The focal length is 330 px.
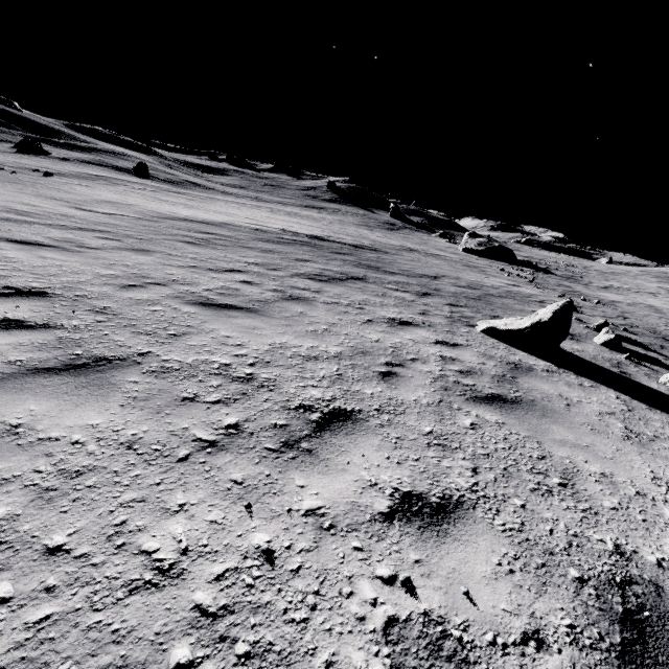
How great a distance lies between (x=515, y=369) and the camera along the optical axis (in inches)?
213

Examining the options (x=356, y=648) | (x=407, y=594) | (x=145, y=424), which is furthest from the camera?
(x=145, y=424)

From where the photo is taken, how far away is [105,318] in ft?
12.8

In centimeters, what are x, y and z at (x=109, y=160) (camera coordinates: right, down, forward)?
(-2839, -2193, 4216)

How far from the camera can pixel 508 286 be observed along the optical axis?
646 inches

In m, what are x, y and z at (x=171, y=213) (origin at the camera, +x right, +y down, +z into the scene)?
(-7.60, -5.64, 15.63)

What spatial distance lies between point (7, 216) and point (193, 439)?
9562 millimetres

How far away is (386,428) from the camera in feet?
9.80

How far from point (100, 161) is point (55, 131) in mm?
23775

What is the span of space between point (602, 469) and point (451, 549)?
2.18m

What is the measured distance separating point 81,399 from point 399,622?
2.50 m

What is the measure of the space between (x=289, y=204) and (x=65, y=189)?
41.2 meters

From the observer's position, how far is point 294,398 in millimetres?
3121

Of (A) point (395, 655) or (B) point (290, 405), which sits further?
(B) point (290, 405)

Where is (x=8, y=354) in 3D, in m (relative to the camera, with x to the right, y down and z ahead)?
(-2.73, 0.17, 2.80)

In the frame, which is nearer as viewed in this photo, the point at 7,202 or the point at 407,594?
the point at 407,594

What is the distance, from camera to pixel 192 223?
46.7 feet

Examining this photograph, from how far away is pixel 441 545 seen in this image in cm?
195

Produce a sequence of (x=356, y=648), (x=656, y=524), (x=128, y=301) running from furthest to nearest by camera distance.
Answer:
(x=128, y=301), (x=656, y=524), (x=356, y=648)

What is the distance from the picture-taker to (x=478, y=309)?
9.81 m

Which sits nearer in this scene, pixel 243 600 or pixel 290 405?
pixel 243 600

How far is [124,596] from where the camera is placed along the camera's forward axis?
1.36m

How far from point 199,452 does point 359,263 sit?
11.9m
